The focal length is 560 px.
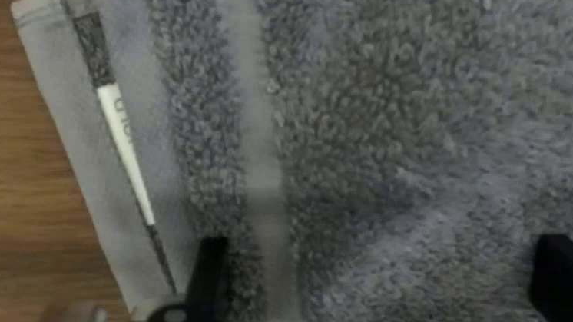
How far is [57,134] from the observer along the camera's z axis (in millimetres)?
164

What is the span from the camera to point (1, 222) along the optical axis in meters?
0.164

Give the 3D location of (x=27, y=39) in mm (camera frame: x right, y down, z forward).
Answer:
(-71, -33, 159)

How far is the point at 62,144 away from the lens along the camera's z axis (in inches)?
6.48

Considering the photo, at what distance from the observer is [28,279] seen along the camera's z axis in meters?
0.169

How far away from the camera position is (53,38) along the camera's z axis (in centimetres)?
15.9

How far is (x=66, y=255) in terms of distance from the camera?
0.558 ft

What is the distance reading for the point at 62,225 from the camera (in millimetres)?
168

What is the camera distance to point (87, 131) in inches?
6.45

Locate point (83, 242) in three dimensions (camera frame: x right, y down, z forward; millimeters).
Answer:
(-62, 25, 170)

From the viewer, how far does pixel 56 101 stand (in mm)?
162

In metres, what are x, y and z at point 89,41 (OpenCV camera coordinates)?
(-0.054, -0.033, 0.158)
